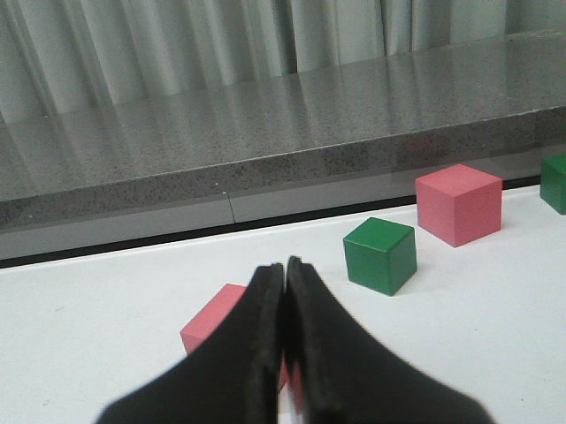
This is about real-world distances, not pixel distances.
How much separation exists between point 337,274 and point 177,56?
878 millimetres

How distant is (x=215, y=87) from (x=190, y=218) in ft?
2.17

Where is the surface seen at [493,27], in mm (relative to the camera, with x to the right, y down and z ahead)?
(525, -412, 1094)

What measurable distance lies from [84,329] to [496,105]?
1.762 ft

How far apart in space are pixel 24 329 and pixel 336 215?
0.38 m

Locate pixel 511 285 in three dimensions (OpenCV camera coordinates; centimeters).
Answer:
(20.1, 8.2, 38.5)

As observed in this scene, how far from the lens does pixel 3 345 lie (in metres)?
0.44

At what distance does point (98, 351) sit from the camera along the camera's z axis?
407 millimetres

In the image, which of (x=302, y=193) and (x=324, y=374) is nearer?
(x=324, y=374)

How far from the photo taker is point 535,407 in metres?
0.28

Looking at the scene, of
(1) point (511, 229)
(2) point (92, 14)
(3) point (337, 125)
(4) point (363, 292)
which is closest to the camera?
(4) point (363, 292)

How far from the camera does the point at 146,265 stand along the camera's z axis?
537 mm

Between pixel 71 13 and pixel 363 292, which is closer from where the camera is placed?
pixel 363 292

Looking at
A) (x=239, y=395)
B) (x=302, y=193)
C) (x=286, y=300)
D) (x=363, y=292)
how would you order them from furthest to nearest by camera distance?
(x=302, y=193) → (x=363, y=292) → (x=286, y=300) → (x=239, y=395)

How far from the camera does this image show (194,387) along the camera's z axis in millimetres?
66

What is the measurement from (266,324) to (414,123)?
0.50 meters

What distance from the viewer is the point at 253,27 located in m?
1.12

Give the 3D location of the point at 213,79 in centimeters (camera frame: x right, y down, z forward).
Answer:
(-19.0, -30.5, 117.8)

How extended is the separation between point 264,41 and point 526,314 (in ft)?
3.08

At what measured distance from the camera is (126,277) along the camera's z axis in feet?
1.71

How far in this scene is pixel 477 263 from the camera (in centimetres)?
42.2

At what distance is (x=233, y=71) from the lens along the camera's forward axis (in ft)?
3.75

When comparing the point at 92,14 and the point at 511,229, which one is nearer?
the point at 511,229
